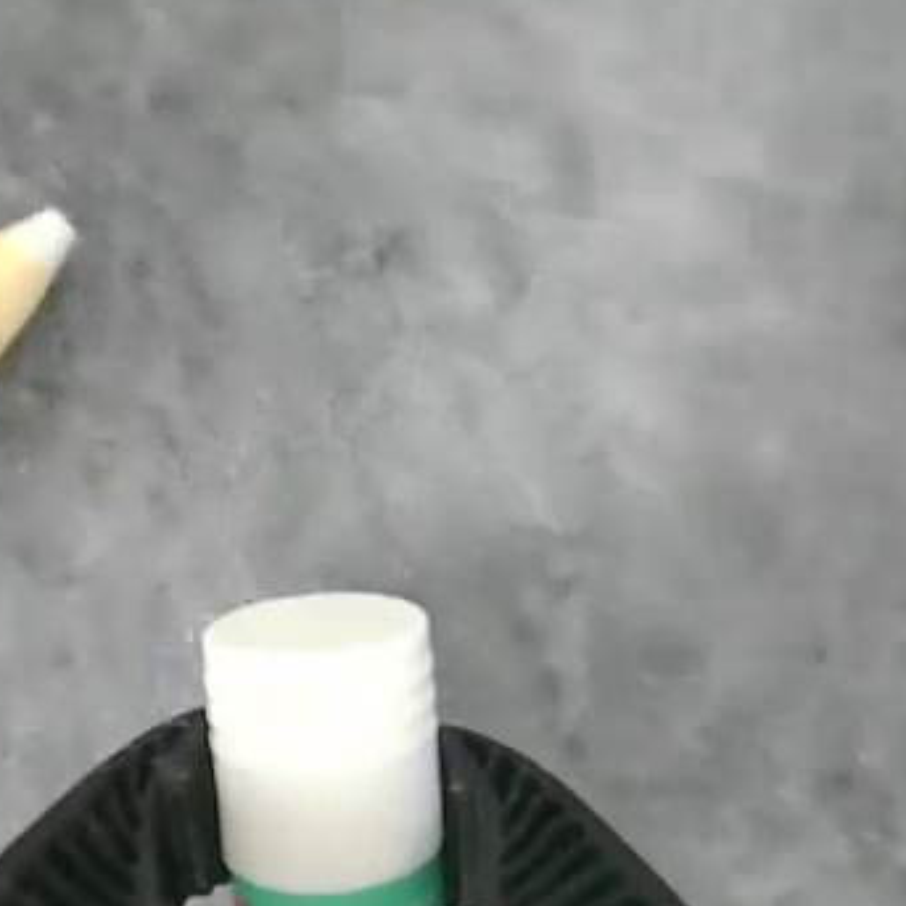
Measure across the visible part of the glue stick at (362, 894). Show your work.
Physical span ~ 2.0 cm
Edges: (236, 905), (441, 888)
Apparent span = sqrt((441 - 236)**2 + (905 - 888)**2) = 206 px
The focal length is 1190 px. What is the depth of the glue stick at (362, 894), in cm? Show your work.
Distance from the camera = focal length * physical span / apparent span = 1190 * 2.0 / 206 = 11.6 cm
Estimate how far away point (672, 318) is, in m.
0.153
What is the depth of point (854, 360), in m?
0.157
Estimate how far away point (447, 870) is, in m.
0.119
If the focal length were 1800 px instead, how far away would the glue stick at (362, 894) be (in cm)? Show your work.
Distance from the camera = focal length * physical span / apparent span = 1800 * 2.0 / 206 = 17.5 cm
